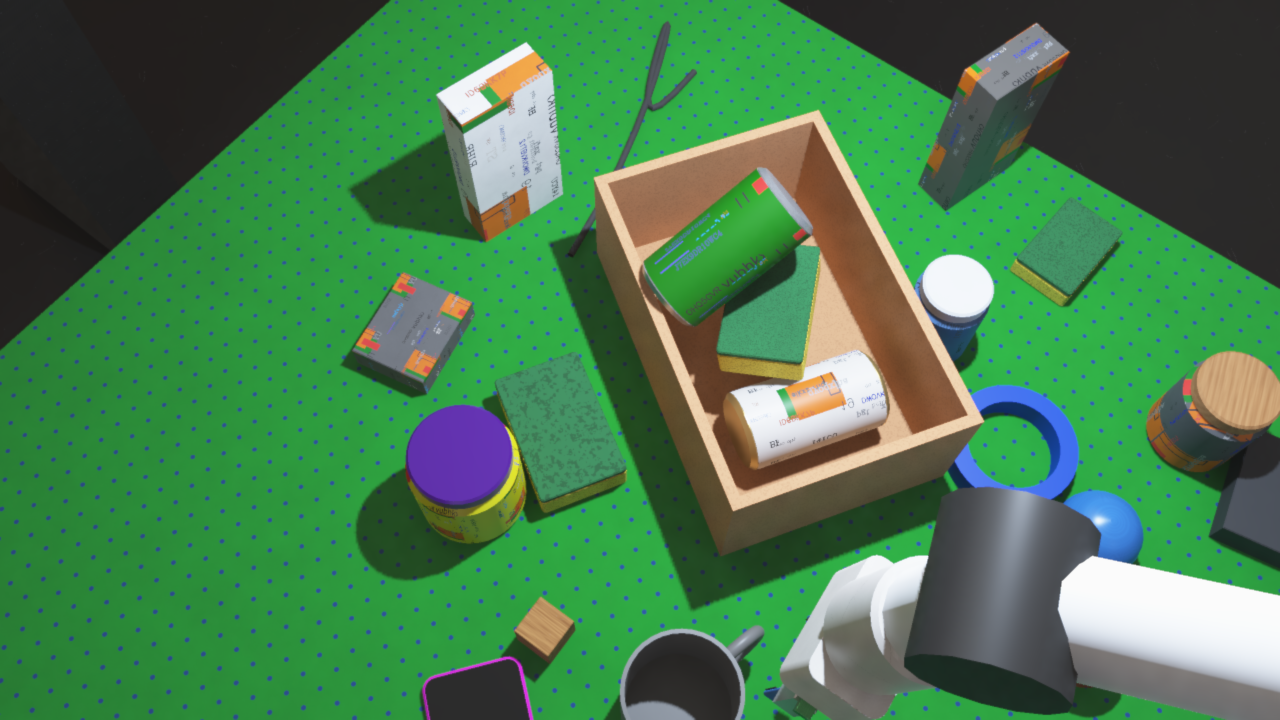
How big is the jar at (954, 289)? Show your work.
Real size ≈ 6.6 cm
Edge pixels: (938, 258), (976, 329)
Size in pixels = √((976 − 938)² + (329 − 258)²) = 81 px
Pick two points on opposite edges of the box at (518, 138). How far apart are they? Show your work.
Real size ≈ 9.4 cm
Edge pixels: (450, 155), (556, 130)
Size in pixels = √((556 − 450)² + (155 − 130)²) = 109 px
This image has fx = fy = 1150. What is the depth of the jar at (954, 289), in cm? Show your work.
Distance from the camera = focal length × real size / size in pixels = 1150 × 6.6 / 81 = 93.7 cm
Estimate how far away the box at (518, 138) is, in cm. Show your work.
Distance from the camera = focal length × real size / size in pixels = 1150 × 9.4 / 109 = 99.2 cm
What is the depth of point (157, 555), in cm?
91.9
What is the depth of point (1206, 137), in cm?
219.0
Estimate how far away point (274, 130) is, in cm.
109.5
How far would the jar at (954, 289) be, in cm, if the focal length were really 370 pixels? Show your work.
Distance from the camera = focal length × real size / size in pixels = 370 × 6.6 / 81 = 30.1 cm
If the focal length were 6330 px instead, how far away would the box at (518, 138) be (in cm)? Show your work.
Distance from the camera = focal length × real size / size in pixels = 6330 × 9.4 / 109 = 545.9 cm
